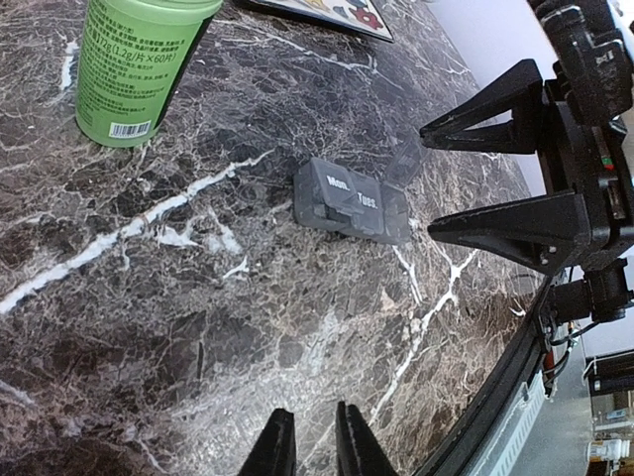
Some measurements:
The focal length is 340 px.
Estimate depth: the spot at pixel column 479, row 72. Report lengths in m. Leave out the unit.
0.616
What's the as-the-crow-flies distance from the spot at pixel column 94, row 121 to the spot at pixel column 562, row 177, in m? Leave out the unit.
0.237
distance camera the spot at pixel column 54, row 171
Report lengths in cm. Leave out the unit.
12.6
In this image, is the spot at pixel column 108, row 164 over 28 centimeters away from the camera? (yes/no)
no
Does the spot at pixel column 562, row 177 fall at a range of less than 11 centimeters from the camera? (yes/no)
no
